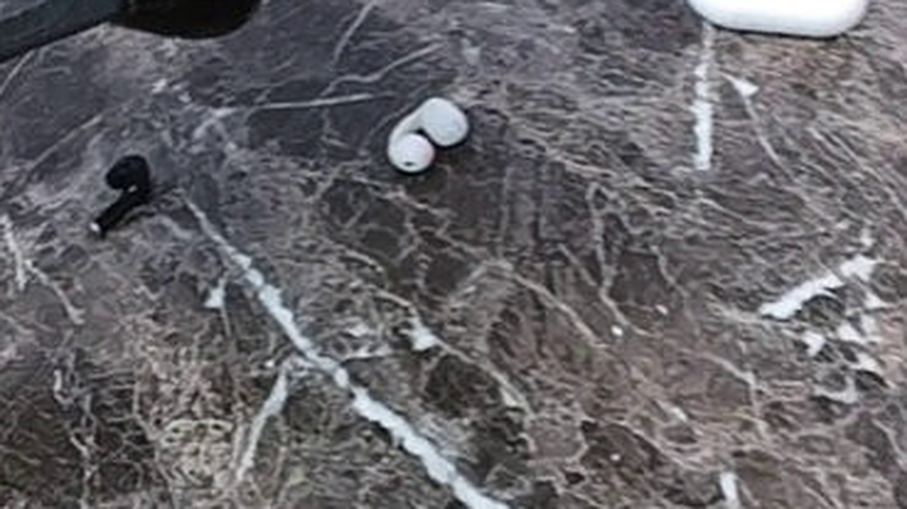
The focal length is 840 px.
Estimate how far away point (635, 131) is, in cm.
25.8
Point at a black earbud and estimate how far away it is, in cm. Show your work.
Position in the image: (126, 175)
Endpoints: (117, 224), (137, 156)
Span in pixels = √((137 - 117)² + (224 - 156)²) = 71 px
True span ≈ 2.6 cm
Distance from the camera = focal length × true span / span in pixels = 840 × 2.6 / 71 = 30.8 cm
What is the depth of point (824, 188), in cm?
22.9
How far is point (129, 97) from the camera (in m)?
0.339
